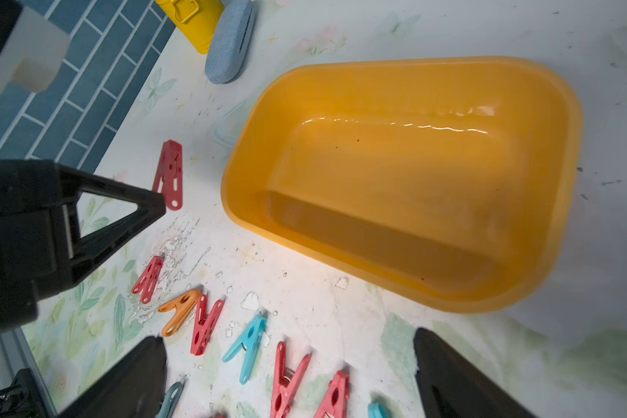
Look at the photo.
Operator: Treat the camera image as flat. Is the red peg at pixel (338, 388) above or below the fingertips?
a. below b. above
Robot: a. below
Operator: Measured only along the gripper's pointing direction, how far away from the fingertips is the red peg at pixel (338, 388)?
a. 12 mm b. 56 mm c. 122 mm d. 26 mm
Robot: b. 56 mm
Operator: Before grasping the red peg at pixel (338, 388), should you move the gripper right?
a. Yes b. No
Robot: a. Yes
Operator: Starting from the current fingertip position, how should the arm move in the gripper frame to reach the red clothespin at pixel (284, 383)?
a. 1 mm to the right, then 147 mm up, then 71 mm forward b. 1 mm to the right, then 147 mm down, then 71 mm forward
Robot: b. 1 mm to the right, then 147 mm down, then 71 mm forward
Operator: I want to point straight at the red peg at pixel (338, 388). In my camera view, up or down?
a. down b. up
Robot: a. down
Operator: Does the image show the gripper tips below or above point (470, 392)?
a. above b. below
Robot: a. above
